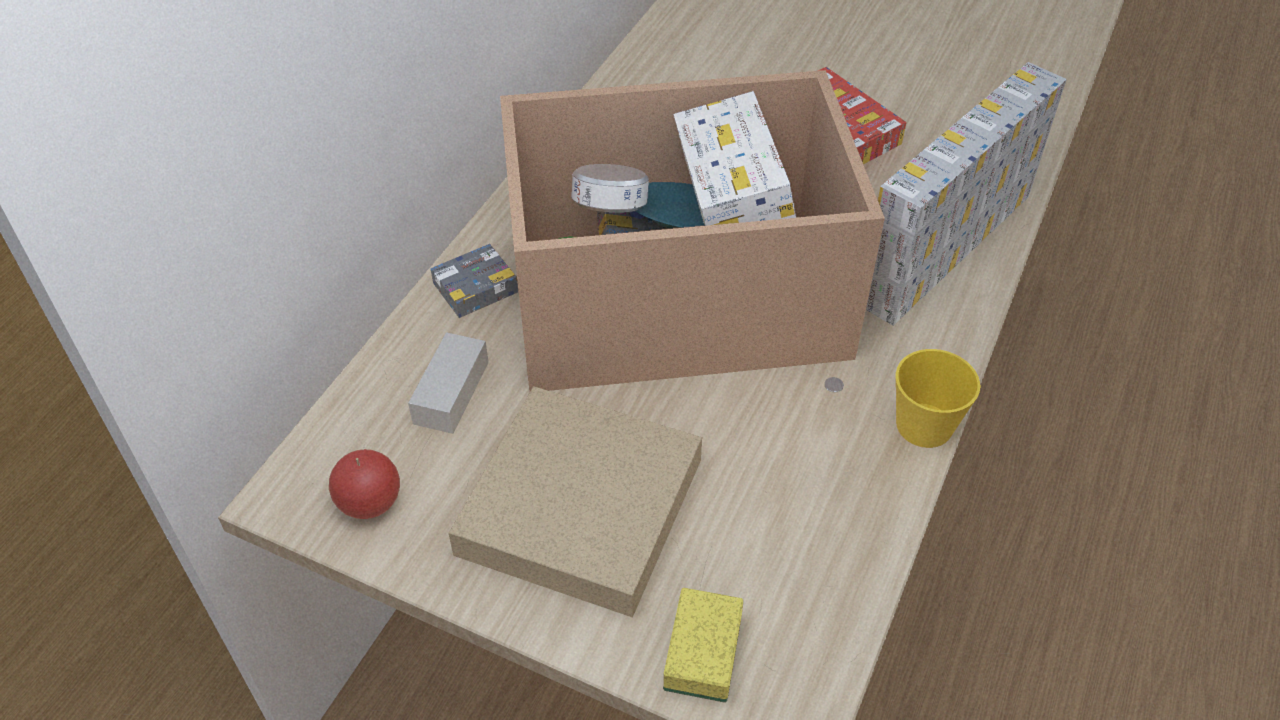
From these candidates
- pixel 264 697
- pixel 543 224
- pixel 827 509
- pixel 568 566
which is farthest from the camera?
pixel 264 697

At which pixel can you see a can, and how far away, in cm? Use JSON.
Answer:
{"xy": [609, 188], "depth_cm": 128.7}

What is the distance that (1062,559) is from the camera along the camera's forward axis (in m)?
1.978

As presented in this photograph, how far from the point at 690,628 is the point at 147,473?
0.582 metres

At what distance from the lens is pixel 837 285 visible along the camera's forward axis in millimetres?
1284

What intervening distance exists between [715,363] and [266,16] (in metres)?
0.598

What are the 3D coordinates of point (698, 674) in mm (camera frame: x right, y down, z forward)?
(53, 287, 1084)

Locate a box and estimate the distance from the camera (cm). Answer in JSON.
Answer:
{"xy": [578, 500], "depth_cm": 120.0}

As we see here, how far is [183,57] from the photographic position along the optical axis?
1.076 m

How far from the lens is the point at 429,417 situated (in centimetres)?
130.0

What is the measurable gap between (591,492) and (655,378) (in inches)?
7.99

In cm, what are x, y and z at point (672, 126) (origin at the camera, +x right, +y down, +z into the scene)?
(3.8, -27.6, 140.4)

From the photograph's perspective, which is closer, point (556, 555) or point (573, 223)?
point (556, 555)

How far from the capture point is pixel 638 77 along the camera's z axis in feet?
5.738

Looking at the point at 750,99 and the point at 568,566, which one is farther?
the point at 750,99

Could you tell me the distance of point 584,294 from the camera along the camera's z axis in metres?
1.243

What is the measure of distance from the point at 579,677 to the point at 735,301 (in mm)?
428

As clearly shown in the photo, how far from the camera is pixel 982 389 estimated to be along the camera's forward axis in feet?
7.288

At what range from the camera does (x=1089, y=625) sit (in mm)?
1897
